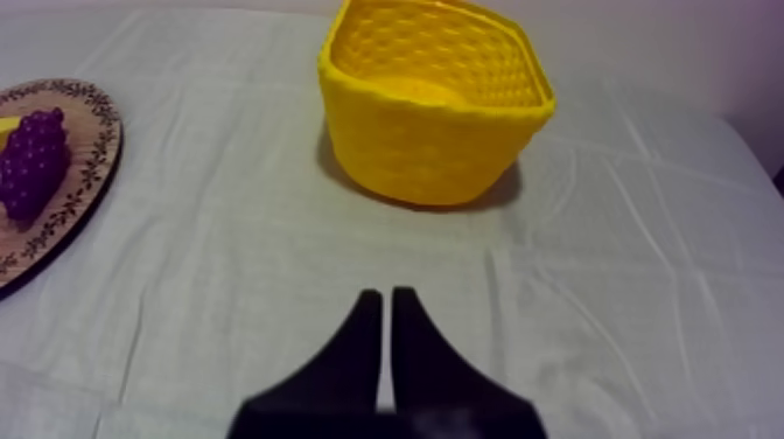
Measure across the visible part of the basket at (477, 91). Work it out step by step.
Real size: about 17.0 cm
Edges: (324, 102), (554, 102)
Size in the image = 554 - 324 = 230 px
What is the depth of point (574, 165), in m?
0.452
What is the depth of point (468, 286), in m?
0.324
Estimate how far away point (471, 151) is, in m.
0.315
